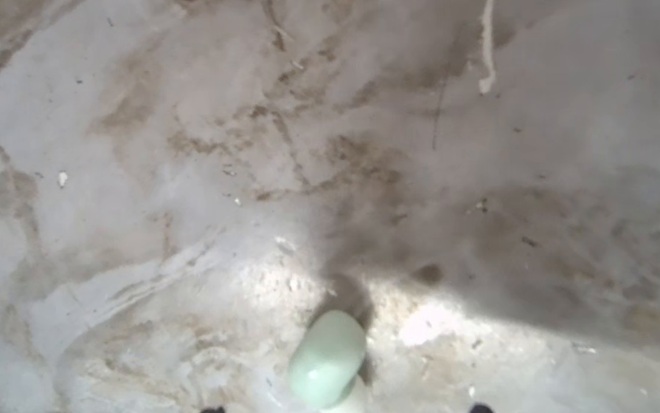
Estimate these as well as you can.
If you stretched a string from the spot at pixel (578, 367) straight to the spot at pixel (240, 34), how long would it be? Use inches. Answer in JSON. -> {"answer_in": 4.1}
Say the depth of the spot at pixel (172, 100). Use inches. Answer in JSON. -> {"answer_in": 4.6}
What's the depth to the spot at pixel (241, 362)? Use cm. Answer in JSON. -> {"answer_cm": 13.8}
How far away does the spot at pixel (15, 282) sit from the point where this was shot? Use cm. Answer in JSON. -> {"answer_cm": 14.9}
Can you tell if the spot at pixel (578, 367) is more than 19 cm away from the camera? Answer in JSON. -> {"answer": false}
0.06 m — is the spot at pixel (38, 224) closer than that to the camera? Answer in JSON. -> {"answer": false}
